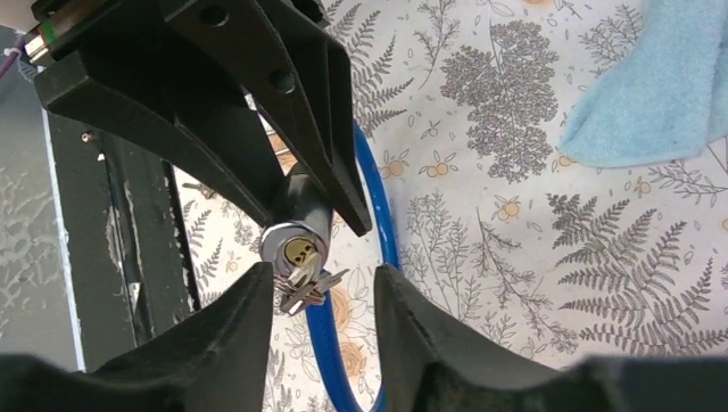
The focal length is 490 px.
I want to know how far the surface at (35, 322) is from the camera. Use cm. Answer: Somewhere near 44.8 centimeters.
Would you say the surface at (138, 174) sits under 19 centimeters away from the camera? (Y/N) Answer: N
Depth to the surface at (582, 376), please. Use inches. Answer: Somewhere near 1.4 inches.
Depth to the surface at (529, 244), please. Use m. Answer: Somewhere near 0.373 meters.
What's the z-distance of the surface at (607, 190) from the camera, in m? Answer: 0.368 meters from the camera.
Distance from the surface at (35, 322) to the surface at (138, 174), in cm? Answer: It comes to 17.5 centimeters.
